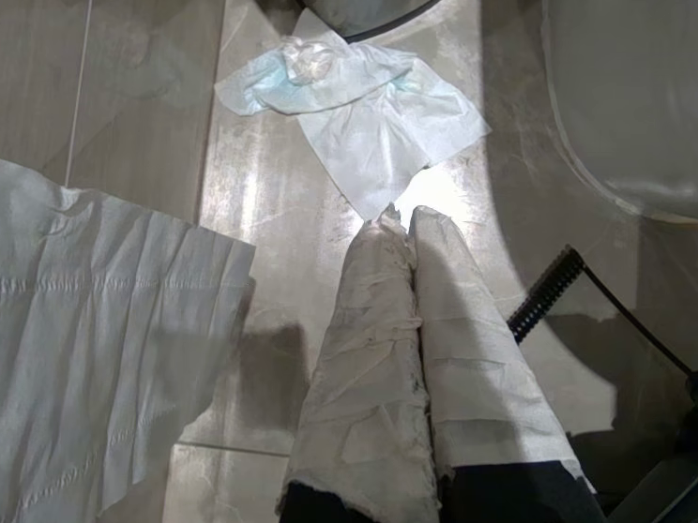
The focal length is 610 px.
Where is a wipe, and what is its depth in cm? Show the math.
Position in the image: (386, 117)
Edges: (316, 153), (399, 50)
Apparent size = sqrt((399 - 316)^2 + (153 - 50)^2) = 132 px
Physical size: about 13.6 cm
Distance from the camera = focal length * physical size / apparent size = 610 * 13.6 / 132 = 62.8 cm
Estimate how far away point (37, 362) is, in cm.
13.9
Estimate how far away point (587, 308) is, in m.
0.624
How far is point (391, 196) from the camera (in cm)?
62.7
